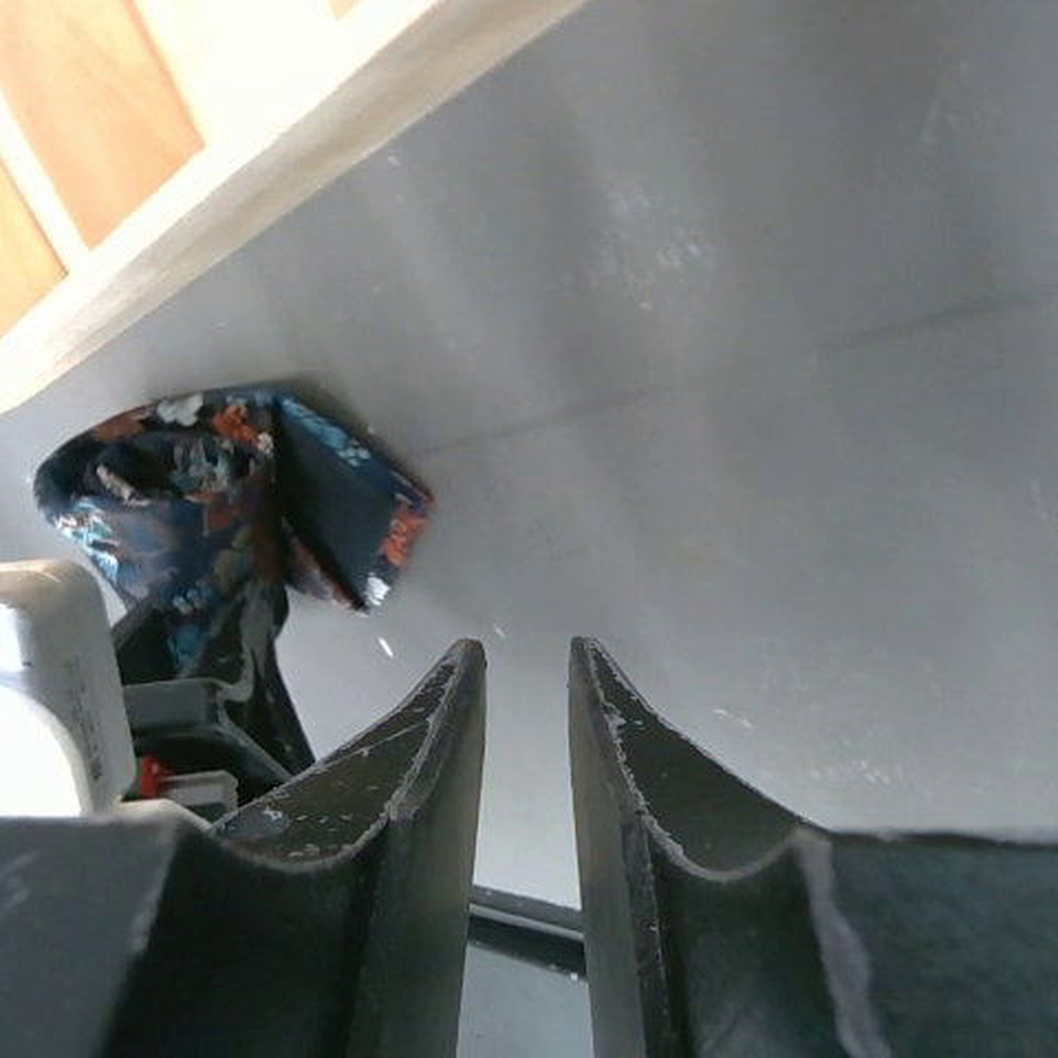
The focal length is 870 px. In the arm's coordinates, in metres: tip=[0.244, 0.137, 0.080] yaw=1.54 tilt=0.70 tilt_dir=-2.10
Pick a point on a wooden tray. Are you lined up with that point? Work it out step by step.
Wooden tray: at (54, 159)
Where the gripper would land, going straight down: (708, 494)
Error right in the picture ≈ -0.157 m
Error up in the picture ≈ 0.061 m
Picture right, in the arm's axes = (cos(yaw), sin(yaw)) = (cos(1.54), sin(1.54)) = (0.031, 1.000)
Picture up, in the arm's axes = (-sin(yaw), cos(yaw)) = (-1.000, 0.031)
Move = error right × picture right + error up × picture up = -0.157 × (0.031, 1.000) + 0.061 × (-1.000, 0.031) = (-0.066, -0.155) m
Target = tip + move = (0.244, 0.137) + (-0.066, -0.155) = (0.178, -0.018) m
Length of the move = √((-0.066)² + (-0.155)²) = 0.168 m
Lined up (within 0.02 m)? 0.168 ≥ 0.02, so no
